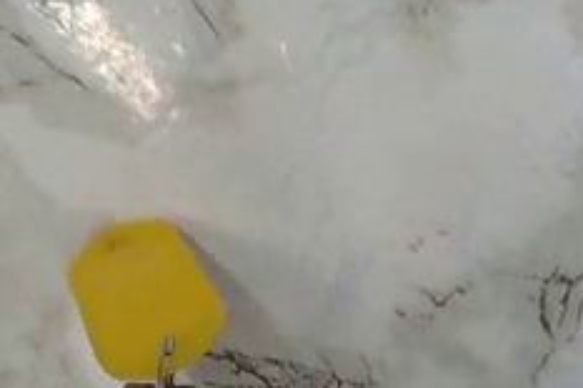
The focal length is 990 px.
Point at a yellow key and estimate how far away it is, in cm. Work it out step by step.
Pixel: (153, 311)
Endpoints: (86, 329), (202, 270)
Span in the image = sqrt((202 - 86)**2 + (329 - 270)**2) = 130 px
True span ~ 2.3 cm
Distance = focal length * true span / span in the image = 990 * 2.3 / 130 = 17.5 cm
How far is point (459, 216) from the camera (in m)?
0.177
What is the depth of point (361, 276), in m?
0.184
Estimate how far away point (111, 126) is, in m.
0.187
